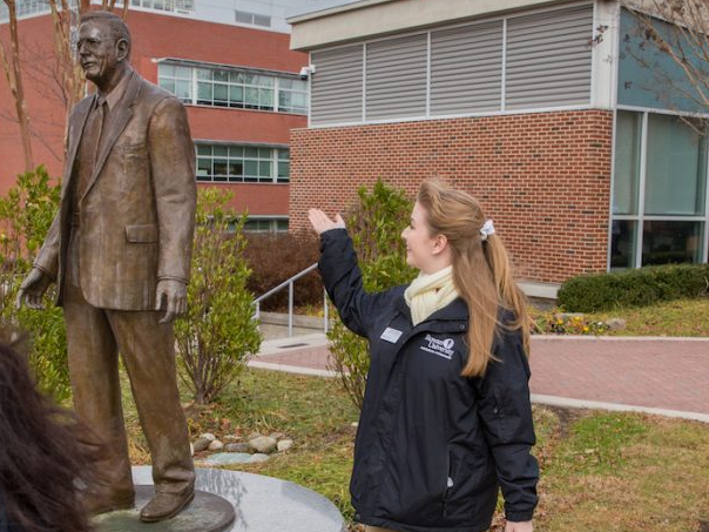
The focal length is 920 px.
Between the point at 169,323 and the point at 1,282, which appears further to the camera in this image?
the point at 1,282

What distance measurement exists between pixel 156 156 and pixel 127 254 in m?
0.45

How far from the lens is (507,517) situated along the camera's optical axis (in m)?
3.10

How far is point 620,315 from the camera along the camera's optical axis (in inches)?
564

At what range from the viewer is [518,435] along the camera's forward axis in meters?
3.10

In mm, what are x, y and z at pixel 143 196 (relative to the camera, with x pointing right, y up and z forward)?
(-937, 308, 4111)

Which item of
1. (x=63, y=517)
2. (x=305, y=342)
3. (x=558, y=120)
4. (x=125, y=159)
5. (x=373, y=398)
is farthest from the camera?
(x=558, y=120)

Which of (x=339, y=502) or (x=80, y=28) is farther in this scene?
(x=339, y=502)

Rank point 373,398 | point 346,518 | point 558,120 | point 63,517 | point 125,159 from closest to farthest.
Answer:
1. point 63,517
2. point 373,398
3. point 125,159
4. point 346,518
5. point 558,120

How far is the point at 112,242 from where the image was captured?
408 centimetres

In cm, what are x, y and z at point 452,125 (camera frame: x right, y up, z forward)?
(184, 265, 1733)

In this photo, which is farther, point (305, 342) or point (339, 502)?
point (305, 342)

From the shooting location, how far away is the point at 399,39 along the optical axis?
18.4 meters

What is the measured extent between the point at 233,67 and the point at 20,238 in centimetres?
3229

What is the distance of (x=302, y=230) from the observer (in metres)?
18.7

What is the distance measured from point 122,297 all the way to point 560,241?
1233 centimetres

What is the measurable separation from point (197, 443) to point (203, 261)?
185cm

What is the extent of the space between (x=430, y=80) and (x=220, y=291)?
10.4 meters

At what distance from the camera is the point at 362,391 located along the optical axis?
25.8ft

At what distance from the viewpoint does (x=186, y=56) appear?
3852 cm

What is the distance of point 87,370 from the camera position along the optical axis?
428cm

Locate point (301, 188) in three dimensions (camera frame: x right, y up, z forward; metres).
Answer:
(-1.19, 1.73, 20.59)

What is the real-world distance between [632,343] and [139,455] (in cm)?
776
